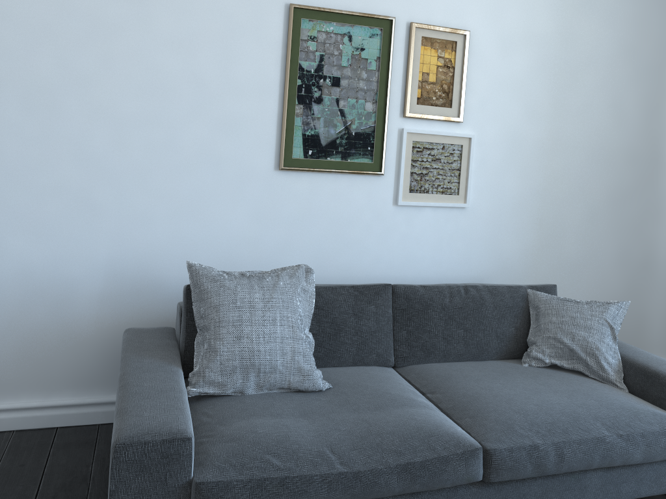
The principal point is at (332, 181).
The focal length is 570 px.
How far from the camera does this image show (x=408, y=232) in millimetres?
3081

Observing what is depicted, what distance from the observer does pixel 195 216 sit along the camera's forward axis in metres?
2.72

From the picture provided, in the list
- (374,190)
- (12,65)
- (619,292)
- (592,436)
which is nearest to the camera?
(592,436)

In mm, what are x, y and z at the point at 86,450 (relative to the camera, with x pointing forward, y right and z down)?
(2399, -1034, 1129)

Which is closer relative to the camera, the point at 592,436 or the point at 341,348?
the point at 592,436

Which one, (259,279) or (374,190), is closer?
(259,279)

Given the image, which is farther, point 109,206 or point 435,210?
point 435,210

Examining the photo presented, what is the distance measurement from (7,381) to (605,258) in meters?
3.28

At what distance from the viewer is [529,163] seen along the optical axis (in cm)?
330

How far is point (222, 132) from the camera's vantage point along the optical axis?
274 cm

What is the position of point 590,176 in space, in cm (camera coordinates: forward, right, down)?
(344, 154, -3)

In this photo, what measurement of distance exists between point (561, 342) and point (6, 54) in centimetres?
277

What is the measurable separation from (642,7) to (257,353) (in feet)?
10.1

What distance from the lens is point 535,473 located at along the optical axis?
1973mm

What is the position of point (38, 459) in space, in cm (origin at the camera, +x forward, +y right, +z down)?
(231, -119, 112)

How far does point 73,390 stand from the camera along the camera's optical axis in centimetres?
260

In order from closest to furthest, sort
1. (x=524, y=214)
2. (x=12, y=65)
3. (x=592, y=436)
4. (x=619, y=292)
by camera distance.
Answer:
(x=592, y=436)
(x=12, y=65)
(x=524, y=214)
(x=619, y=292)

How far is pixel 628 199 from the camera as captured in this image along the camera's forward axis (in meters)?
3.54

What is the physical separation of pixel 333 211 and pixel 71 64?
140 centimetres

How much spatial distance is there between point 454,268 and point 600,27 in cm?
168

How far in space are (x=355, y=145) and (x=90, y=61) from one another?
131cm

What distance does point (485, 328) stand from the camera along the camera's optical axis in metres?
2.75

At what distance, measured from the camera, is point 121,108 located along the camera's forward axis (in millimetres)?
2588
